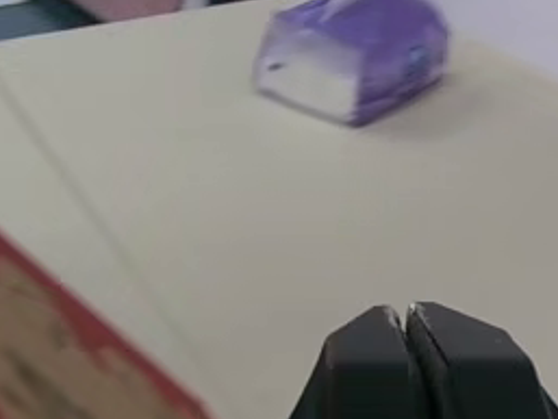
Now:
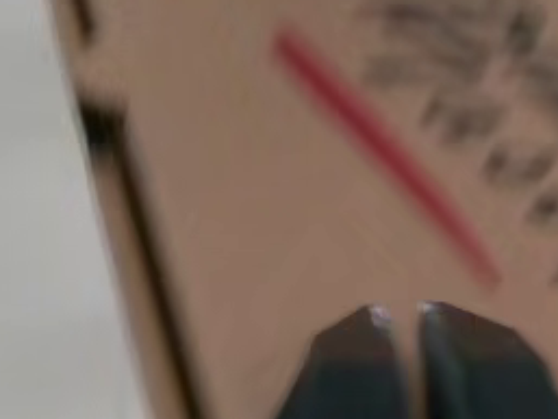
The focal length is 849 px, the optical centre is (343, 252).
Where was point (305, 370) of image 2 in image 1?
on the gripper
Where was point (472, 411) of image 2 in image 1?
on the gripper
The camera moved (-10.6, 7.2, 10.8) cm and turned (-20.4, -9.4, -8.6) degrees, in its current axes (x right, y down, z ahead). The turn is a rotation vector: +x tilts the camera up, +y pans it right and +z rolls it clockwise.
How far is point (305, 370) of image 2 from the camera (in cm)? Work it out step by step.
Match in image 1: it moves with the camera, so can't triangulate
Depth by eye: about 8.3 cm
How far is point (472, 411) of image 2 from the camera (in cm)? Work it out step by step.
Match in image 1: it moves with the camera, so can't triangulate
Depth by eye: about 7.3 cm
